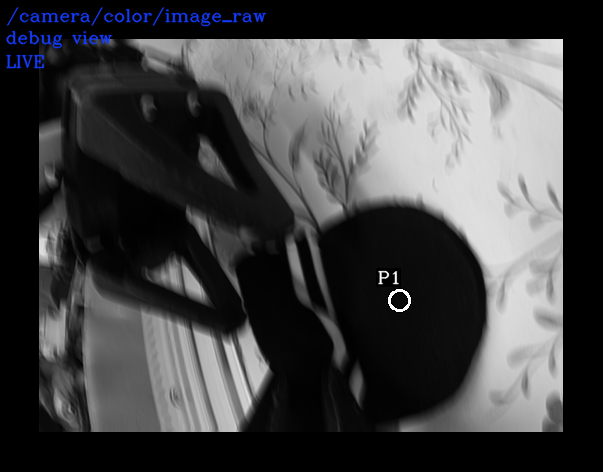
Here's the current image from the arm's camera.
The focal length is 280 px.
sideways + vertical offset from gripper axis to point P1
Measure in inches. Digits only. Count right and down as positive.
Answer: [1.3, -1.1]
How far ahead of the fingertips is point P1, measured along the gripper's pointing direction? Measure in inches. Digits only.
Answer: 0.4
